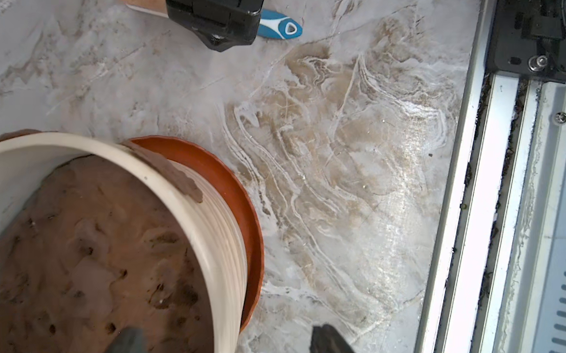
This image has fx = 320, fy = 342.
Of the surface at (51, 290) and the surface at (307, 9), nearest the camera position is the surface at (51, 290).
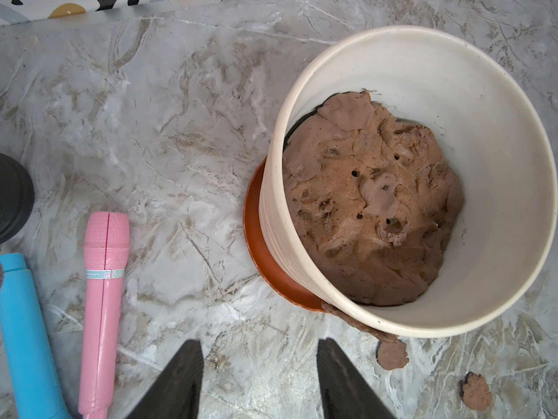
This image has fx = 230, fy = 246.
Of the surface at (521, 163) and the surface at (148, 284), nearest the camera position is the surface at (521, 163).
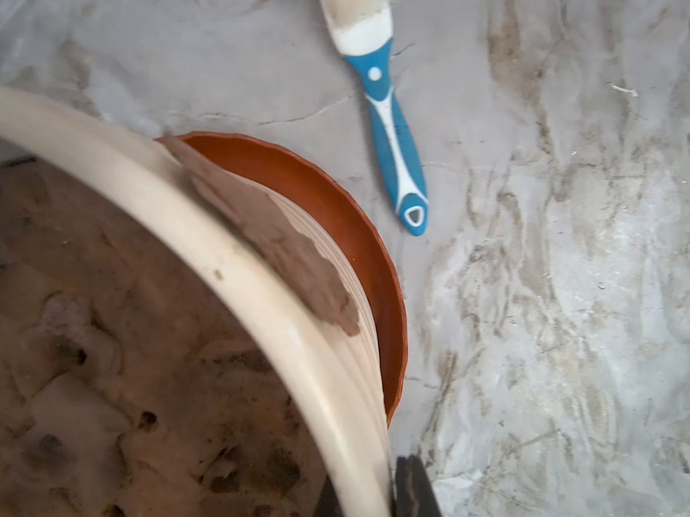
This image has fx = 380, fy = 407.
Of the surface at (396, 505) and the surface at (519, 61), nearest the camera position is the surface at (396, 505).
